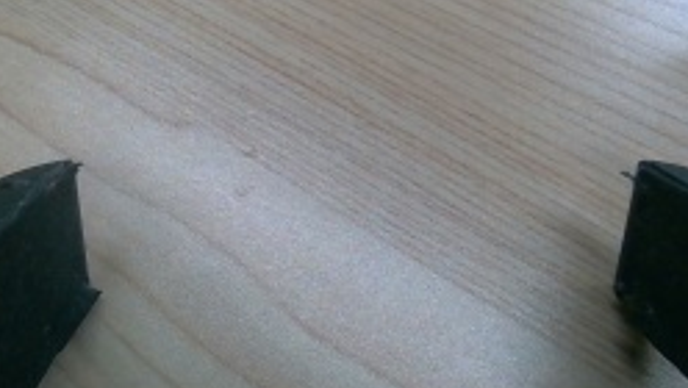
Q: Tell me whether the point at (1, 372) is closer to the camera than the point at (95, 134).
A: Yes.
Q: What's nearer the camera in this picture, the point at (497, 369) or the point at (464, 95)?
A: point at (497, 369)
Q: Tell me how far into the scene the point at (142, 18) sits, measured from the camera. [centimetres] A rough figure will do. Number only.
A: 12
